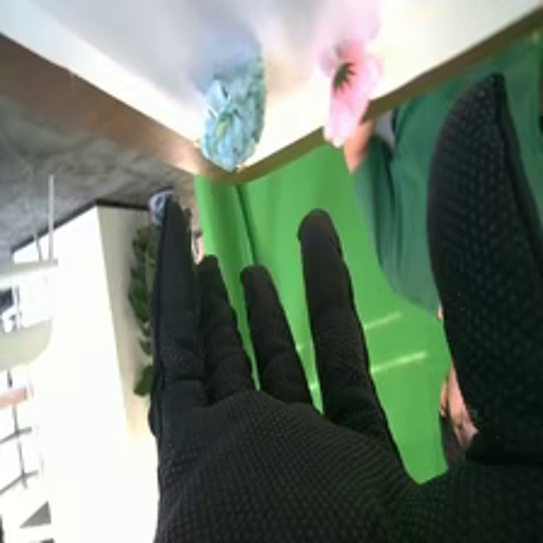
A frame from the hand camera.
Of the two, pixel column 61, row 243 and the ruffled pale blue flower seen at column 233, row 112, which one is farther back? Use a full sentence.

Of pixel column 61, row 243 and the ruffled pale blue flower seen at column 233, row 112, the one farther from the camera is pixel column 61, row 243.

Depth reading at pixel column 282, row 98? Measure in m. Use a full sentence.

Pixel column 282, row 98 has a depth from the camera of 0.21 m.

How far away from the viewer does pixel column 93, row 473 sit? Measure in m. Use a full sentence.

Looking through the camera, pixel column 93, row 473 is about 2.60 m away.

